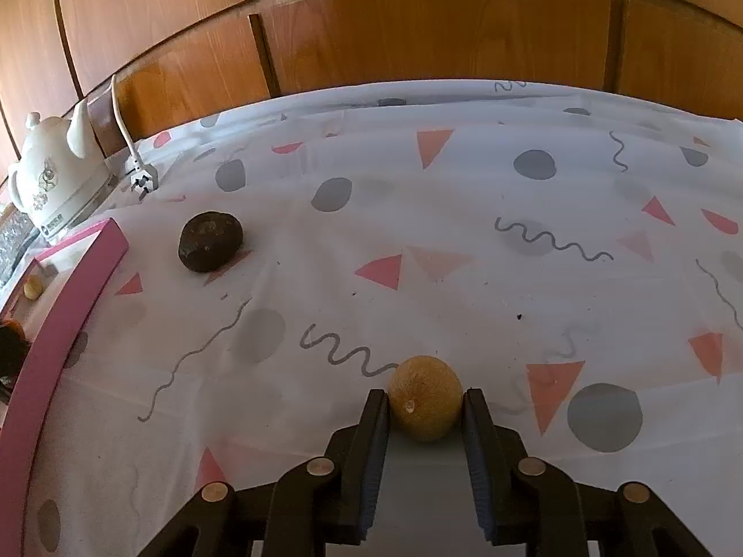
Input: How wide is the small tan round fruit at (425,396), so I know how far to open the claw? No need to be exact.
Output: Close to 25 millimetres.
